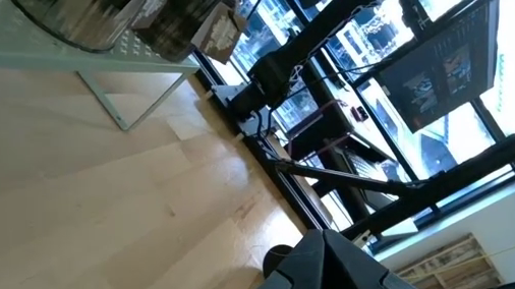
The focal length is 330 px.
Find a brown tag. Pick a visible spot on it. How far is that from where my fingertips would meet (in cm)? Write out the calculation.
Where the fingertips would meet: at (319, 244), depth ≈ 11.0 cm
Brown tag: at (217, 37), depth ≈ 32.6 cm
Forward = object depth − fingertip depth = 32.6 − 11.0 = 21.6 cm
Right of the fingertips ≈ -8.2 cm
Down from the fingertips ≈ -16.7 cm
Straight-line distance = √(forward² + right² + down²) = √(21.6² + (-8.2)² + (-16.7)²) = 28.5 cm
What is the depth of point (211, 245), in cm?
45.3
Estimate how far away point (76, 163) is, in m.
0.351
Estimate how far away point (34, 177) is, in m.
0.306
